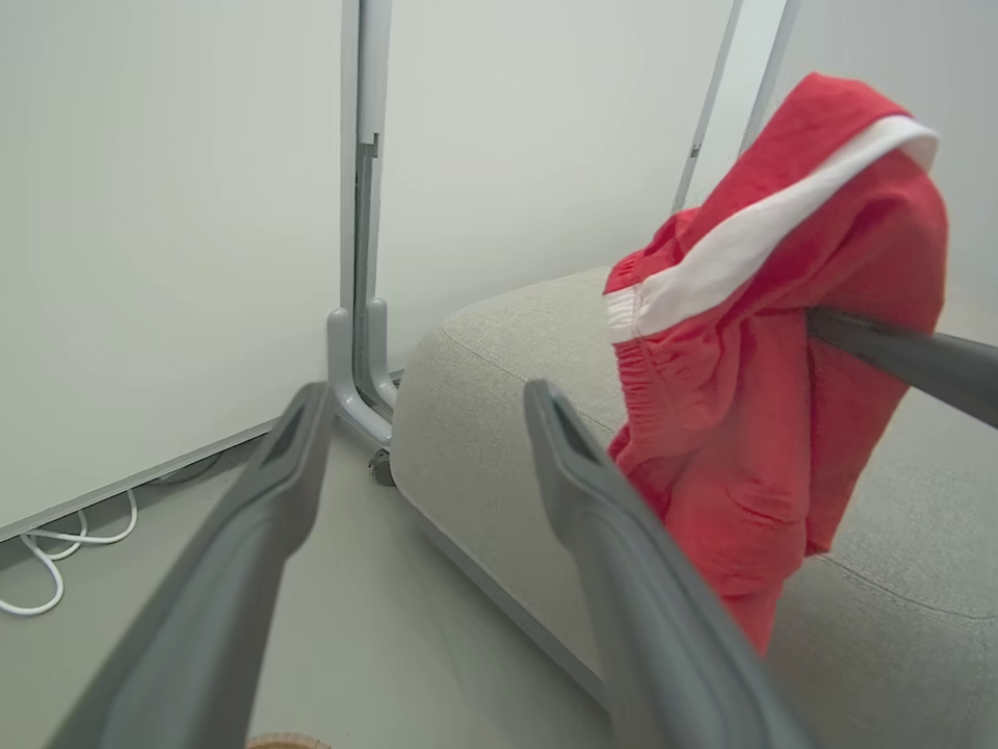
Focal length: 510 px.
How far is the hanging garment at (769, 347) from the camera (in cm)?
18.9
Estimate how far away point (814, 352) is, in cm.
18.3
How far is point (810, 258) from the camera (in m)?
0.15
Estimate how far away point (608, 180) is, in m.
1.18
